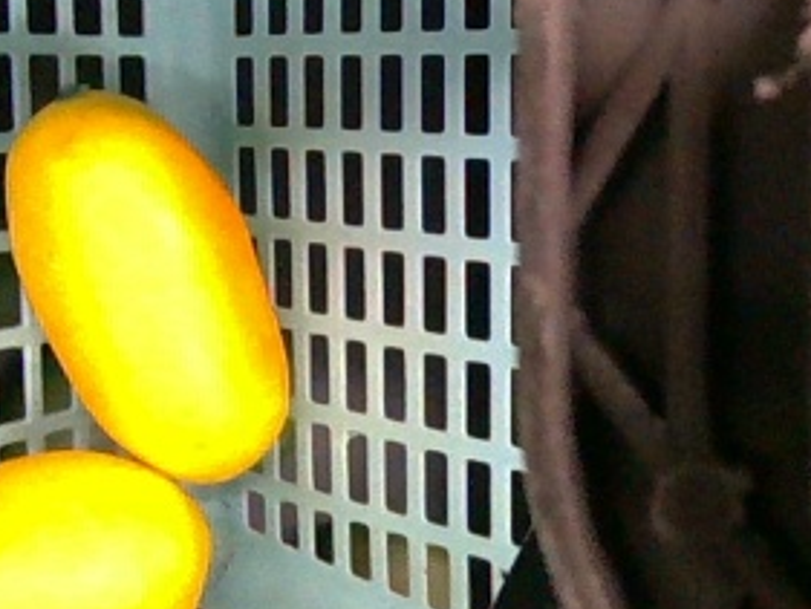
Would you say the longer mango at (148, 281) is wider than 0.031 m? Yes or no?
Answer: Yes
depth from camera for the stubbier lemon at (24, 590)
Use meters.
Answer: 0.274 m, roughly.
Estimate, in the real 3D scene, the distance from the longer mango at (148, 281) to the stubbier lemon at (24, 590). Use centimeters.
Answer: About 7.9 cm, straight-line.
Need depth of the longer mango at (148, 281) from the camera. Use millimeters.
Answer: 290 mm from the camera.
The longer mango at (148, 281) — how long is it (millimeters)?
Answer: 110 mm.
